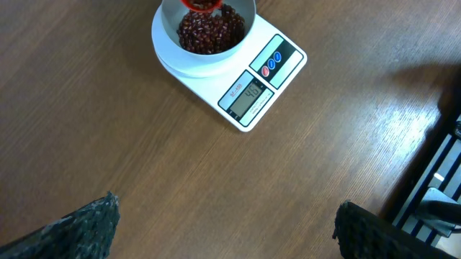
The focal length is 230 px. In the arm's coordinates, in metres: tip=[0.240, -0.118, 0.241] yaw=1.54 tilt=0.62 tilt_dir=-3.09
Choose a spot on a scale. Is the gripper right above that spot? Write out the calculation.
Scale: pixel (239, 83)
Spot straight below the gripper: (240, 180)
Offset right in the image ≈ -0.001 m
Offset up in the image ≈ 0.141 m
Image right, in the arm's axes = (cos(yaw), sin(yaw)) = (cos(1.54), sin(1.54)) = (0.031, 1.000)
Image up, in the arm's axes = (-sin(yaw), cos(yaw)) = (-1.000, 0.031)
Move = offset right * image right + offset up * image up = -0.001 * (0.031, 1.000) + 0.141 * (-1.000, 0.031) = (-0.141, 0.003) m
Target = tip + move = (0.240, -0.118) + (-0.141, 0.003) = (0.099, -0.115) m
Distance to move = sqrt((-0.141)^2 + 0.003^2) = 0.141 m
Lined up (within 0.02 m)? 0.141 >= 0.02, so no
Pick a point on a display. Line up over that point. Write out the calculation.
Display: pixel (252, 93)
Spot straight below the gripper: (240, 180)
Offset right in the image ≈ 0.017 m
Offset up in the image ≈ 0.127 m
Image right, in the arm's axes = (cos(yaw), sin(yaw)) = (cos(1.54), sin(1.54)) = (0.031, 1.000)
Image up, in the arm's axes = (-sin(yaw), cos(yaw)) = (-1.000, 0.031)
Move = offset right * image right + offset up * image up = 0.017 * (0.031, 1.000) + 0.127 * (-1.000, 0.031) = (-0.126, 0.021) m
Target = tip + move = (0.240, -0.118) + (-0.126, 0.021) = (0.114, -0.097) m
Distance to move = sqrt((-0.126)^2 + 0.021^2) = 0.128 m
Already lined up (within 0.02 m)? 0.128 >= 0.02, so no
